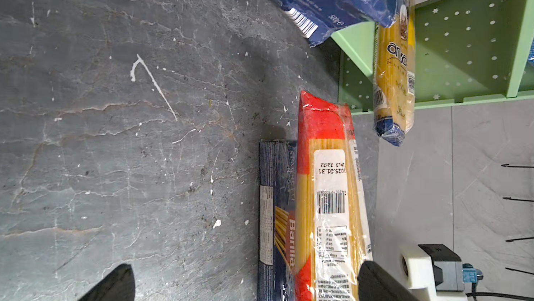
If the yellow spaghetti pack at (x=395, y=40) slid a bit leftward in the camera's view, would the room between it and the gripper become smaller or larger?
Smaller.

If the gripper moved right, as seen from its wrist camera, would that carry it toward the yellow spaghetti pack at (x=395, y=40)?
Yes.

